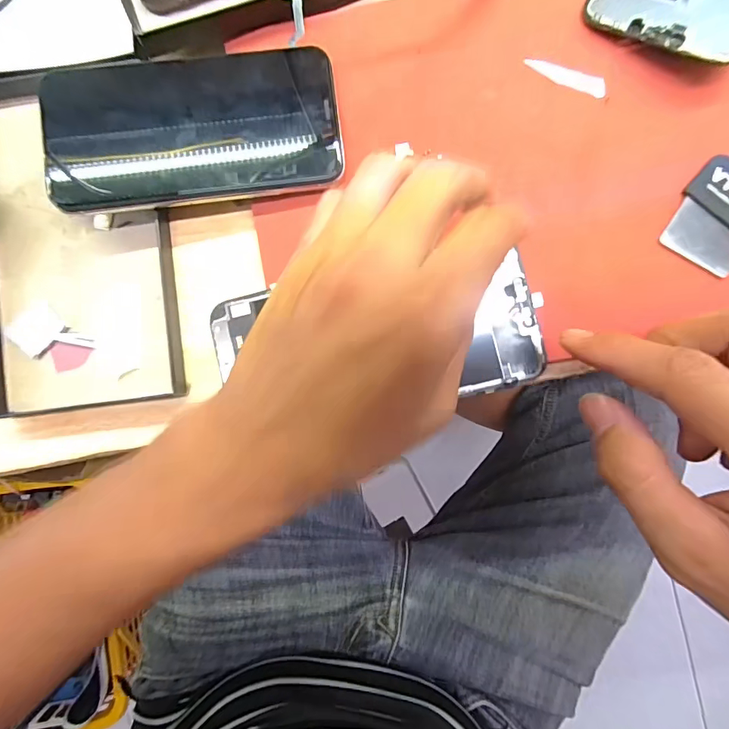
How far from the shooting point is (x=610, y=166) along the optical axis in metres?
0.208

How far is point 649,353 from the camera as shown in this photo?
15.1 centimetres

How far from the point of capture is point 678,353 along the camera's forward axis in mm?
146

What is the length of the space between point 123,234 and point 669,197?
0.907 ft

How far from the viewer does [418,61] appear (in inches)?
8.50

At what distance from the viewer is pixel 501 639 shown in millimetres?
364

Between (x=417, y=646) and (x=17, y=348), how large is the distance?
34.7cm

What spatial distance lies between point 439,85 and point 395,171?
10.8 centimetres

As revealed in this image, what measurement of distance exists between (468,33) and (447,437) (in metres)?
0.733

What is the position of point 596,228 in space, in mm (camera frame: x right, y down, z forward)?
(114, -67, 211)

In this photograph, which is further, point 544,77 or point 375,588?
point 375,588

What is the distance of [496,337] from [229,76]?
0.181m

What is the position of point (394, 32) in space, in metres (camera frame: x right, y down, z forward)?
(0.015, -0.170, 0.215)

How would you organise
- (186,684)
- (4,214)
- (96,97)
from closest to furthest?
(96,97)
(4,214)
(186,684)

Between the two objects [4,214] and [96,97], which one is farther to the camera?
[4,214]

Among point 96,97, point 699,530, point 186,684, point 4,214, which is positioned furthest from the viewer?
point 186,684

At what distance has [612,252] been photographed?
0.211 metres

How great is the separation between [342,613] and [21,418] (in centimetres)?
26.6

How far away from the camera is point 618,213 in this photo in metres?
0.209

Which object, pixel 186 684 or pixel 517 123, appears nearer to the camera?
pixel 517 123

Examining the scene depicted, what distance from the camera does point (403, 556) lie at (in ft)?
1.257

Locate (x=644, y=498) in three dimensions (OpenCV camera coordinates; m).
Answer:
(0.098, 0.047, 0.153)

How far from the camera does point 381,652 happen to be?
1.104ft
